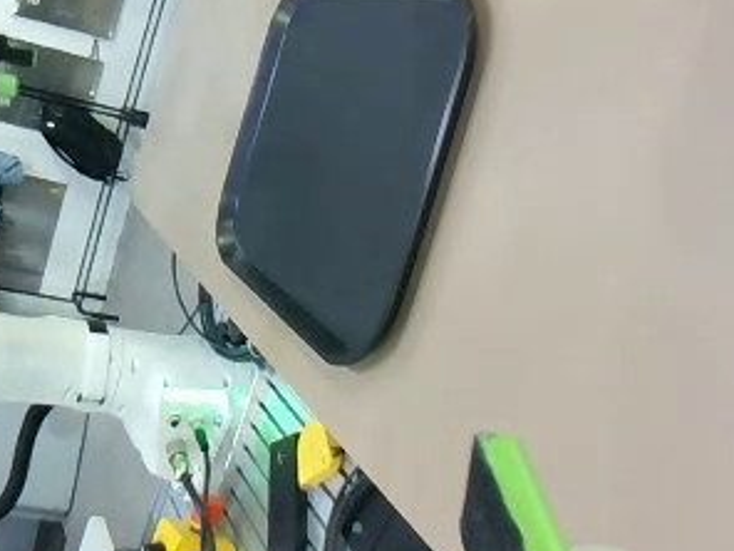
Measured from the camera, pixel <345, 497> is 31.9 in away.
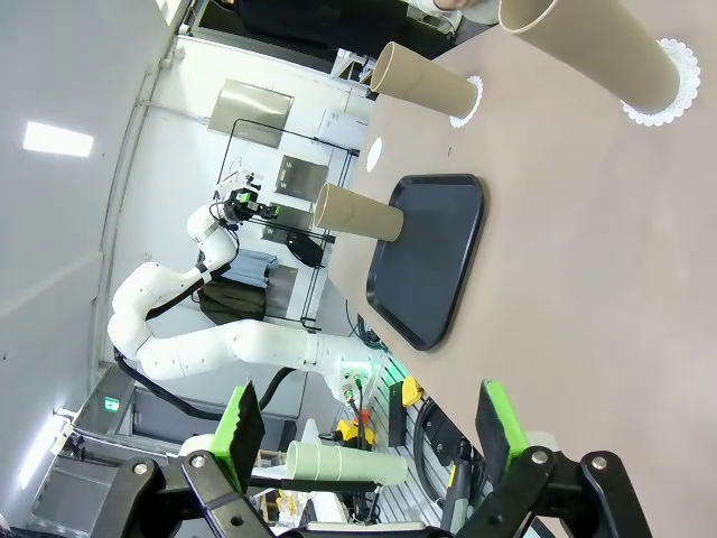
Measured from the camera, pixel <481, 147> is 21.8 in away.
